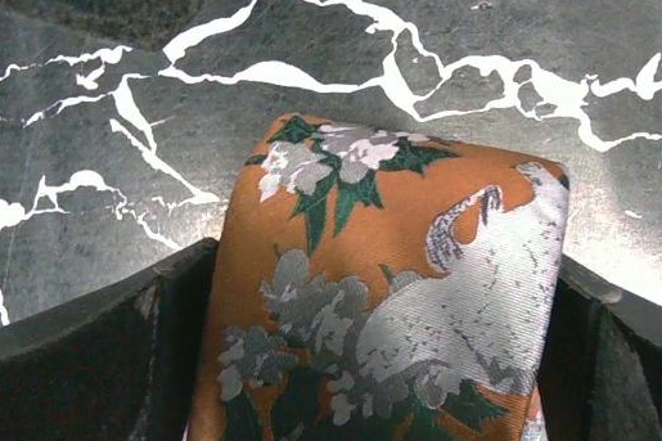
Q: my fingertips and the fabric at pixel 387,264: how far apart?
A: 4.8 cm
